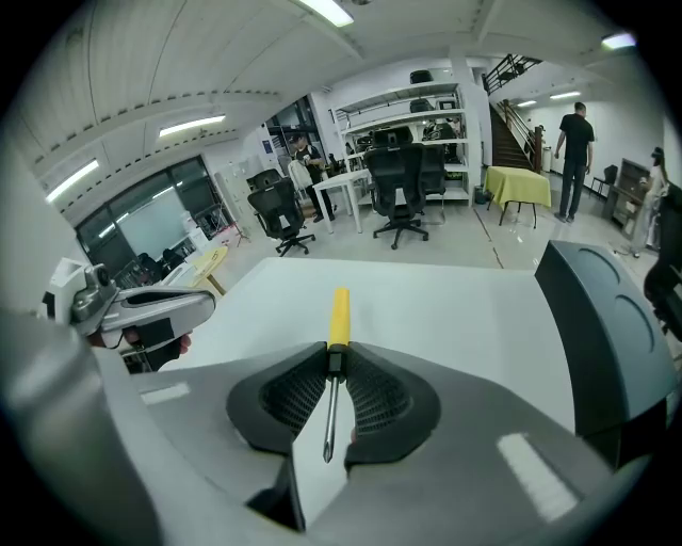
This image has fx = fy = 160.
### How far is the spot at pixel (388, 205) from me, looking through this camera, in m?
1.47 metres.

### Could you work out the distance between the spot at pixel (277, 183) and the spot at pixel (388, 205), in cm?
115 centimetres.

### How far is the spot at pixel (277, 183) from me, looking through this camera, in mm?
1511 millimetres.

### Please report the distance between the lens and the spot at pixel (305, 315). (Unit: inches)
10 inches.

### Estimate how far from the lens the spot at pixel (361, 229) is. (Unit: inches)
87 inches.

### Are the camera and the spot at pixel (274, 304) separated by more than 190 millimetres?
Yes.

